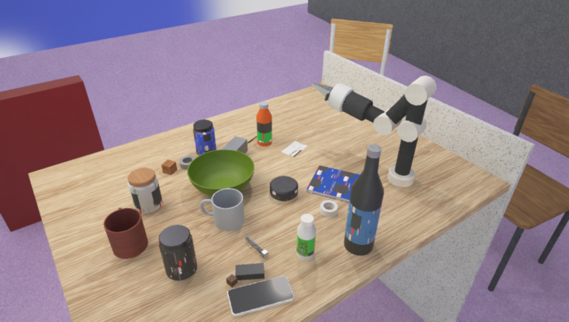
Prompt: Distance of the spot at <66, 233> from the lens? [cm] Just the number.
Response: 105.4

Prompt: Who's farther from the camera here, the can at <284, 188> or the bottle at <364, 206>?
Response: can

Prompt: Along the viewing direction, how far away is the spot at <127, 268>? [cm] Just the number.
Response: 96.0

Prompt: Depth to the spot at <86, 108>, please. [cm] Just the number.
Response: 215.6

